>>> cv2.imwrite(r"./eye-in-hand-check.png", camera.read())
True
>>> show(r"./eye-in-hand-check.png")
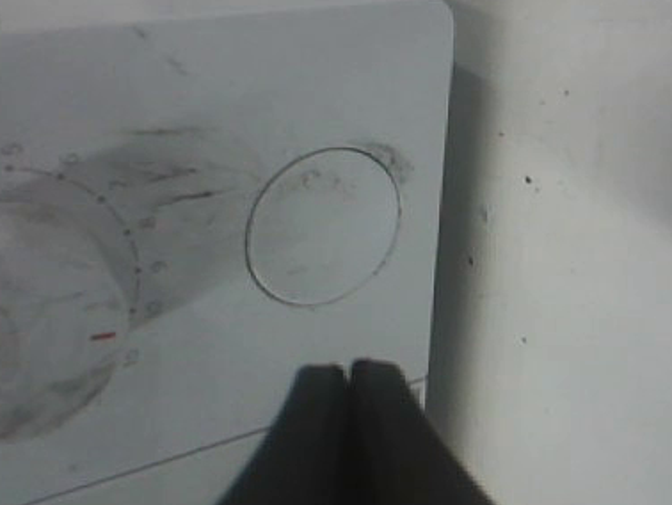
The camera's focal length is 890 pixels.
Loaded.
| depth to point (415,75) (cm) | 18 |
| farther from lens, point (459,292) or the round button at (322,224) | point (459,292) |
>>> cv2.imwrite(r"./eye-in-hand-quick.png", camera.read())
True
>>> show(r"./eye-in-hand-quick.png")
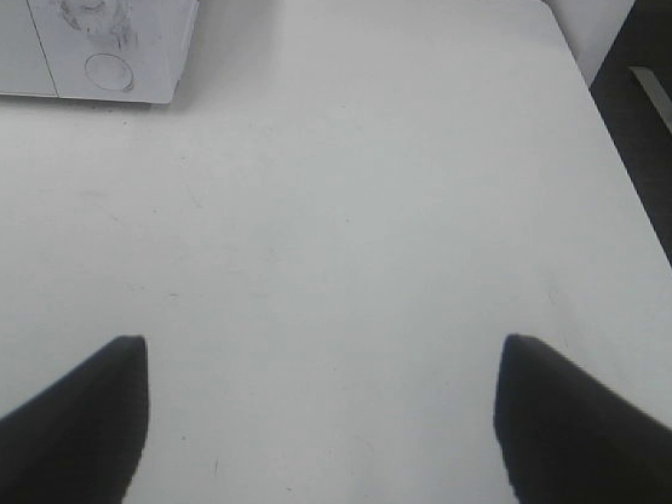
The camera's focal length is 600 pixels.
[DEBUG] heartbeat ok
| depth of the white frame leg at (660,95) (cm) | 180 |
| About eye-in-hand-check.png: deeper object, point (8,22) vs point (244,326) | point (244,326) |
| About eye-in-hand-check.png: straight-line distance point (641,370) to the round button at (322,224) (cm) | 7 |
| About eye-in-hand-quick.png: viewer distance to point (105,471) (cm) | 10 |
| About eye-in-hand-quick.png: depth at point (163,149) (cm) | 49 |
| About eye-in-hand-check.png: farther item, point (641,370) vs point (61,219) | point (641,370) |
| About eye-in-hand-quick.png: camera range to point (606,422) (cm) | 9 |
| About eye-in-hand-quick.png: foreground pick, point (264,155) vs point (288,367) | point (288,367) |
